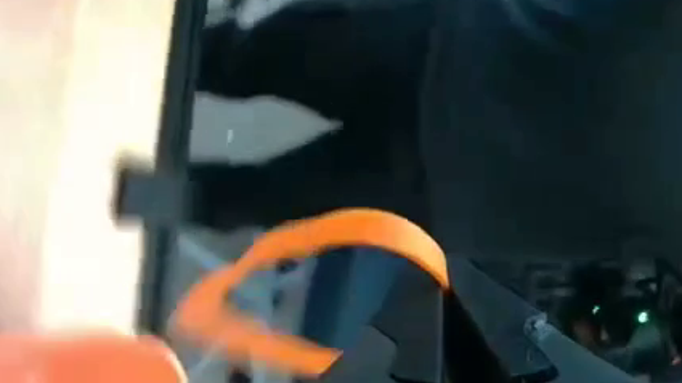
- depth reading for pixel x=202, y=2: 10.1 inches
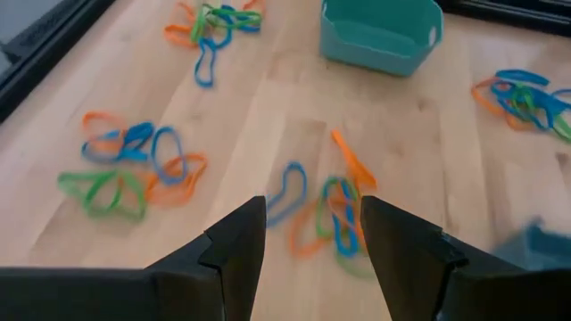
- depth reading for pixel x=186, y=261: 2.4 inches
